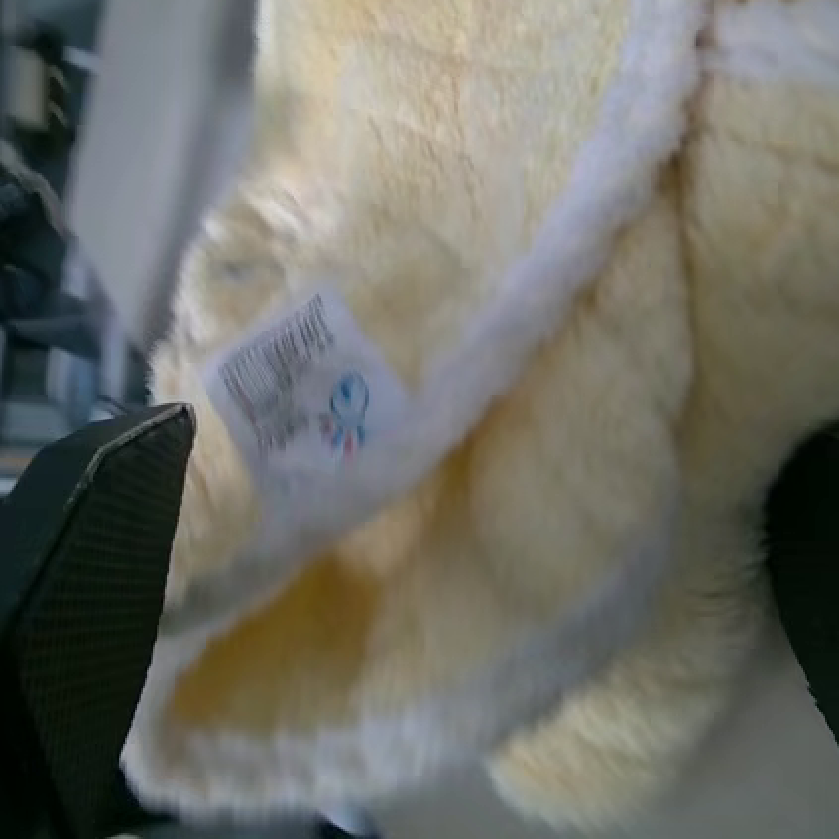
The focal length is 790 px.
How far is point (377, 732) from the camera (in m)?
0.078
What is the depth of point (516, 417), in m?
0.073
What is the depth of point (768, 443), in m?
0.075
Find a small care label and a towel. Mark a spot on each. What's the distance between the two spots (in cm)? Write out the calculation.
Small care label: at (302, 391), depth ~ 10.8 cm
Towel: at (584, 225), depth ~ 7.3 cm
Difference across the image ~ 3.4 cm
Depth difference = 10.8 - 7.3 = 3.5 cm
Straight-line distance = sqrt(difference across the image**2 + depth difference**2) = sqrt(3.4**2 + 3.5**2) = 4.9 cm
